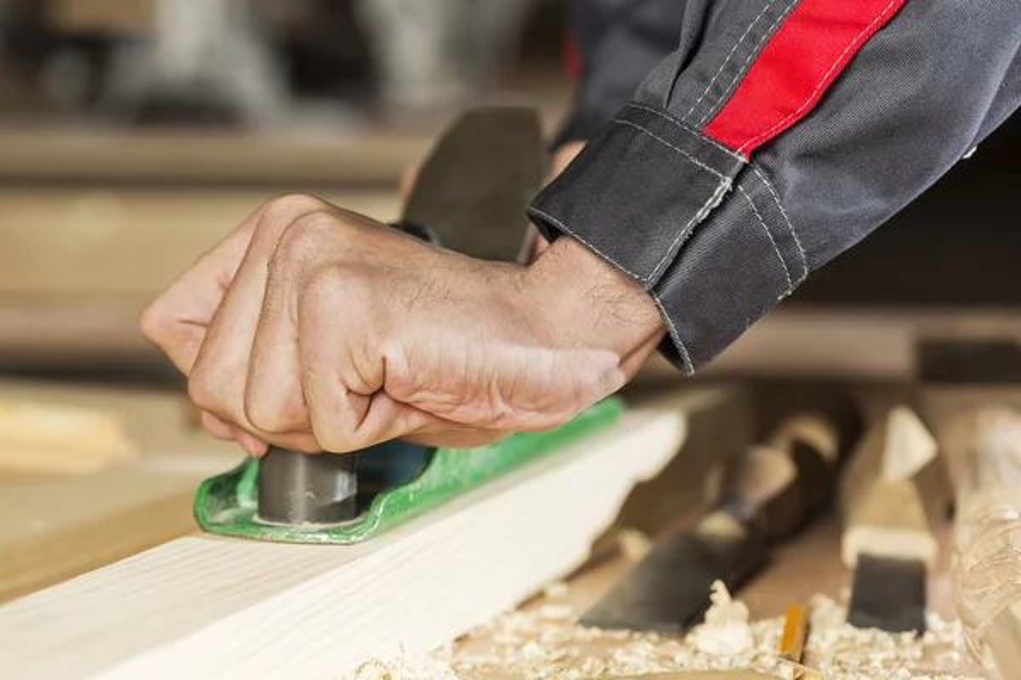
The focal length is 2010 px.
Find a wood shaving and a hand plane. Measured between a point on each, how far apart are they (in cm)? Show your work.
Wood shaving: pixel (724, 626), depth ≈ 68.2 cm
Hand plane: pixel (399, 471), depth ≈ 73.4 cm
Difference in the image plane ≈ 12.4 cm
Depth difference = 73.4 − 68.2 = 5.2 cm
Total distance = √(difference in the image plane² + depth difference²) = √(12.4² + 5.2²) = 13.4 cm
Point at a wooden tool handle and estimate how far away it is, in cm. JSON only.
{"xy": [887, 492], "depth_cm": 81.6}
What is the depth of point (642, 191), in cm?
65.1
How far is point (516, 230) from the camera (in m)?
0.738
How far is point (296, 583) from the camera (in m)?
0.615
